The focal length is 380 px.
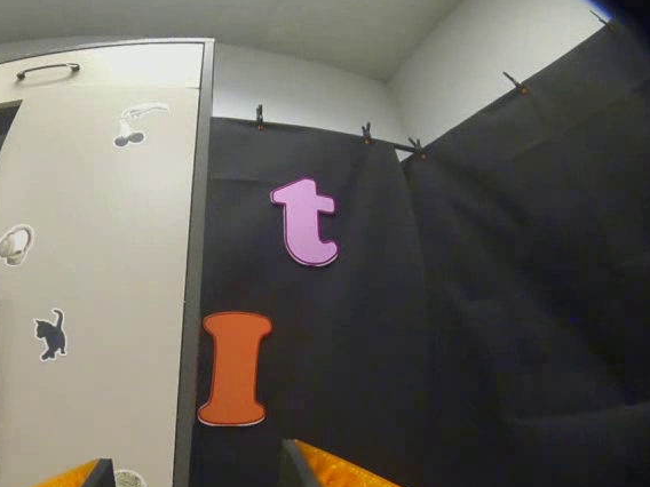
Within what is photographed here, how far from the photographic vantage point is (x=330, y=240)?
3.427ft

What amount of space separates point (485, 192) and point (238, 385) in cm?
92.7

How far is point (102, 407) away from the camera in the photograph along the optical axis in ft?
0.827

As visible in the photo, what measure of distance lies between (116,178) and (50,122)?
16.0cm

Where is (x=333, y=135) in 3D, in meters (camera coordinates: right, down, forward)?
(0.055, -0.431, 1.260)

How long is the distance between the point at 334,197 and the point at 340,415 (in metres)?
0.700

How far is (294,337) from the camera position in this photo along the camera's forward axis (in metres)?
0.897

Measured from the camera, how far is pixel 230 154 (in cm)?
104.7

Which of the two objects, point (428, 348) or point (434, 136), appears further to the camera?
point (434, 136)

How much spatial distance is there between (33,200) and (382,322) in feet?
2.918

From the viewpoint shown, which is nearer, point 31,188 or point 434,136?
point 31,188

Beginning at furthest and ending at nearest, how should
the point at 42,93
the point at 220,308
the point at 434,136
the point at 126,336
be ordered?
the point at 434,136 > the point at 220,308 > the point at 42,93 > the point at 126,336

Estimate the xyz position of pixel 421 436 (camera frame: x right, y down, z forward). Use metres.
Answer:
(0.328, 0.581, 0.892)

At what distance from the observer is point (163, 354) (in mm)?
294

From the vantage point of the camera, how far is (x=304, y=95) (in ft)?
6.818

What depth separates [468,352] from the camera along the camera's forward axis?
2.979 feet

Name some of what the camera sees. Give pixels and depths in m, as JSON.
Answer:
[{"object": "cabinet", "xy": [94, 222], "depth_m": 0.320}]

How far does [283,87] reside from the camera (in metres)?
2.052
